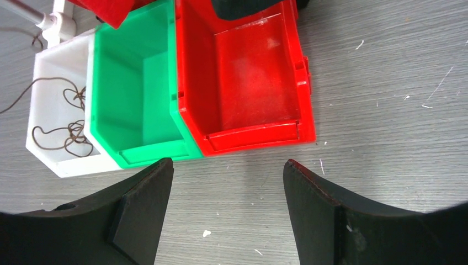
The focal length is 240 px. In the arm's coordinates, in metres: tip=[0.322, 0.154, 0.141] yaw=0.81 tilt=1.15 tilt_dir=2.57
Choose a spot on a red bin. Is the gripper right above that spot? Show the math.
Red bin: pixel (246, 85)
Going straight down, the gripper lands at: (273, 176)
Gap right in the image ≈ -0.026 m
Gap up in the image ≈ 0.110 m
Image right, in the arm's axes = (cos(yaw), sin(yaw)) = (cos(0.81), sin(0.81)) = (0.689, 0.724)
Image up, in the arm's axes = (-sin(yaw), cos(yaw)) = (-0.724, 0.689)
Move = gap right × image right + gap up × image up = -0.026 × (0.689, 0.724) + 0.110 × (-0.724, 0.689) = (-0.098, 0.057) m
Target = tip + move = (0.322, 0.154) + (-0.098, 0.057) = (0.224, 0.211) m
Length of the move = √((-0.098)² + 0.057²) = 0.113 m
Lined up (within 0.02 m)? 0.113 ≥ 0.02, so no
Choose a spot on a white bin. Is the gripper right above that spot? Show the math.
White bin: pixel (60, 62)
Going straight down, the gripper lands at: (273, 176)
Gap right in the image ≈ -0.298 m
Gap up in the image ≈ 0.175 m
Image right, in the arm's axes = (cos(yaw), sin(yaw)) = (cos(0.81), sin(0.81)) = (0.689, 0.724)
Image up, in the arm's axes = (-sin(yaw), cos(yaw)) = (-0.724, 0.689)
Move = gap right × image right + gap up × image up = -0.298 × (0.689, 0.724) + 0.175 × (-0.724, 0.689) = (-0.332, -0.095) m
Target = tip + move = (0.322, 0.154) + (-0.332, -0.095) = (-0.010, 0.059) m
Length of the move = √((-0.332)² + (-0.095)²) = 0.345 m
Lined up (within 0.02 m)? 0.345 ≥ 0.02, so no
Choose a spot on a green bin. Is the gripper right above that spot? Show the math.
Green bin: pixel (138, 128)
Going straight down, the gripper lands at: (273, 176)
Gap right in the image ≈ -0.184 m
Gap up in the image ≈ 0.071 m
Image right, in the arm's axes = (cos(yaw), sin(yaw)) = (cos(0.81), sin(0.81)) = (0.689, 0.724)
Image up, in the arm's axes = (-sin(yaw), cos(yaw)) = (-0.724, 0.689)
Move = gap right × image right + gap up × image up = -0.184 × (0.689, 0.724) + 0.071 × (-0.724, 0.689) = (-0.178, -0.084) m
Target = tip + move = (0.322, 0.154) + (-0.178, -0.084) = (0.144, 0.070) m
Length of the move = √((-0.178)² + (-0.084)²) = 0.197 m
Lined up (within 0.02 m)? 0.197 ≥ 0.02, so no
